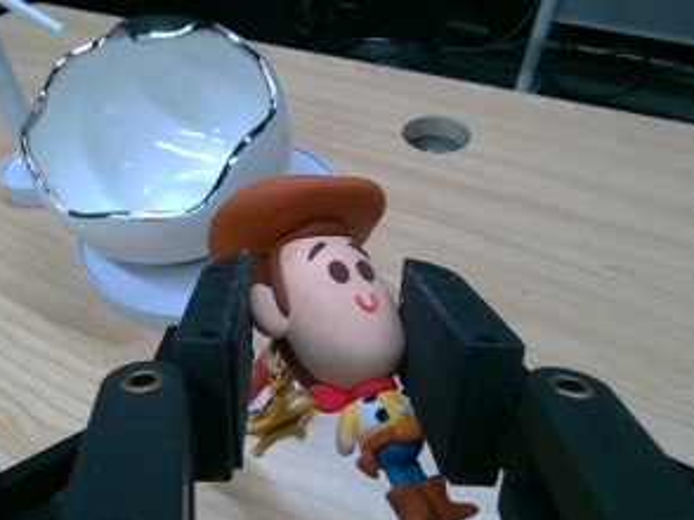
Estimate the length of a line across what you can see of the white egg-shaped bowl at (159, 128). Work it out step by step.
Real size ≈ 13.0 cm
Opposite edges: (66, 228), (243, 40)
Apparent size = sqrt((243 - 66)^2 + (228 - 40)^2) = 258 px
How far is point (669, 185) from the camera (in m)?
0.327
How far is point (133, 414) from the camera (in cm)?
6.2
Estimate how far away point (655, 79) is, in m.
1.627
